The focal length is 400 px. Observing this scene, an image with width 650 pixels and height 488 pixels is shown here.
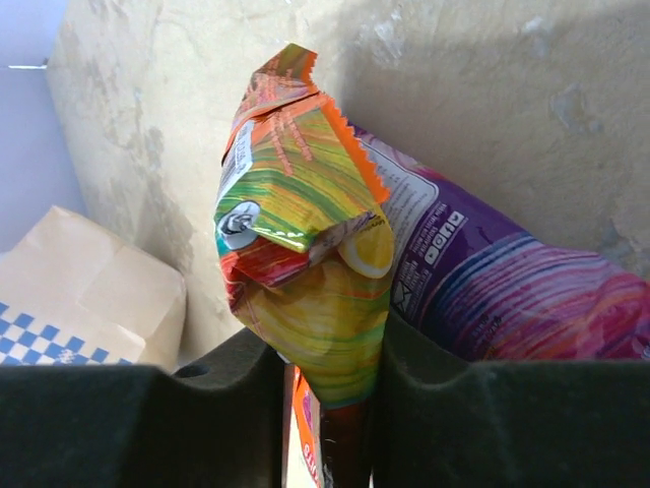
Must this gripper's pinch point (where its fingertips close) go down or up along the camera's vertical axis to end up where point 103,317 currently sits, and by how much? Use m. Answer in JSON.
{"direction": "down", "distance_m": 0.048}

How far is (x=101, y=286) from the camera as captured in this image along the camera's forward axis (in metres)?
0.382

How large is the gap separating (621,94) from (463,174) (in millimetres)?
48

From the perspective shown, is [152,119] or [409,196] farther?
[152,119]

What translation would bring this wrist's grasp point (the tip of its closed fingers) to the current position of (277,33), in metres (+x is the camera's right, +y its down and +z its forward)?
(-0.025, -0.119, 0.040)

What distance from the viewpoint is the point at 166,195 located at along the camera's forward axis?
0.395 m

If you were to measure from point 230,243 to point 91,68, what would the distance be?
532mm

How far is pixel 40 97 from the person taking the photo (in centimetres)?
79.0

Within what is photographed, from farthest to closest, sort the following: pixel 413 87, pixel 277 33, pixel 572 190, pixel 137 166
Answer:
pixel 137 166
pixel 277 33
pixel 413 87
pixel 572 190

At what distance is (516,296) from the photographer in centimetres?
9.5

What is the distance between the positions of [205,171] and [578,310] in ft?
0.892

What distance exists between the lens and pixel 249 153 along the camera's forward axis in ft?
0.302

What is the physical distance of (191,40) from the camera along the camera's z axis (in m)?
0.260

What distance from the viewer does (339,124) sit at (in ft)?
0.315

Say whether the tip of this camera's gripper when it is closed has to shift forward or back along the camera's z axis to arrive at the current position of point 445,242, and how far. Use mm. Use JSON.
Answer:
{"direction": "back", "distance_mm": 41}

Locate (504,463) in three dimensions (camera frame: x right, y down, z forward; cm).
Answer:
(1.5, 1.9, 3.5)

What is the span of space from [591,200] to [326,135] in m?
0.074

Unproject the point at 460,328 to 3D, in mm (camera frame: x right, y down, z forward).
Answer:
(33, 20, 101)

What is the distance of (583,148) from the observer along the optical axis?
4.12 inches

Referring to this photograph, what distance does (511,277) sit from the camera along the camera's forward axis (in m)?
0.098

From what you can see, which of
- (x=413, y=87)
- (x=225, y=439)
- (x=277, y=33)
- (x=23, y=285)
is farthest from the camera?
(x=23, y=285)

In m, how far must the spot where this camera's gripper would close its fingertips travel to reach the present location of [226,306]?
0.224

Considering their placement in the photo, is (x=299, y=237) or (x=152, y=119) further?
(x=152, y=119)

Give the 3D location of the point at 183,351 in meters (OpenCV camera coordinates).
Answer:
(-0.198, 0.135, 0.529)

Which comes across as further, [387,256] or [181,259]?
[181,259]

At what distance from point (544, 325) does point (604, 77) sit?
0.063 m
